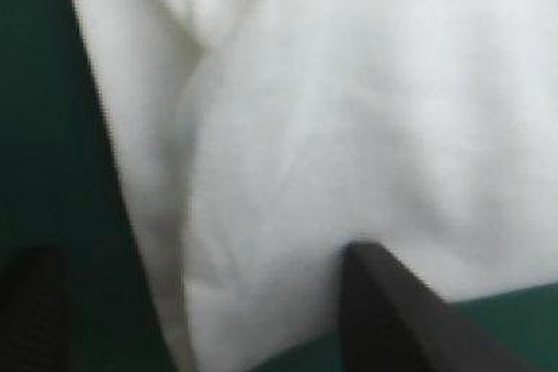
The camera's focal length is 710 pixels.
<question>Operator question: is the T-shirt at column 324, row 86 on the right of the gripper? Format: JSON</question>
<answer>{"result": true}</answer>
